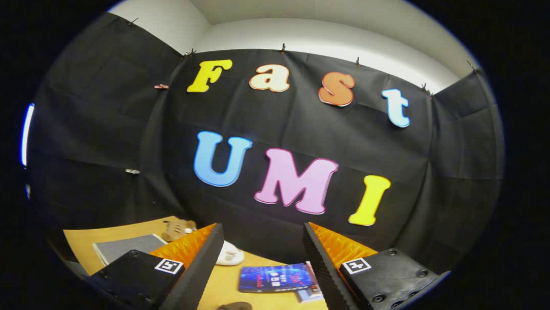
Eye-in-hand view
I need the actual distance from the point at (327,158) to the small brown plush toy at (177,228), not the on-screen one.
About 83.7 centimeters.
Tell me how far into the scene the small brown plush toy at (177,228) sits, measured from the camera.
About 63.1 centimeters.
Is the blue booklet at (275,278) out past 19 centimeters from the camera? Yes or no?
Yes.
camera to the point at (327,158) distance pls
About 78.7 centimeters.
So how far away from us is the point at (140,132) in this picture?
About 90.4 centimeters.
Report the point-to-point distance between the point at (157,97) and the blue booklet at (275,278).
About 149.7 centimeters.
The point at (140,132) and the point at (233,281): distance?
About 119.7 centimeters.
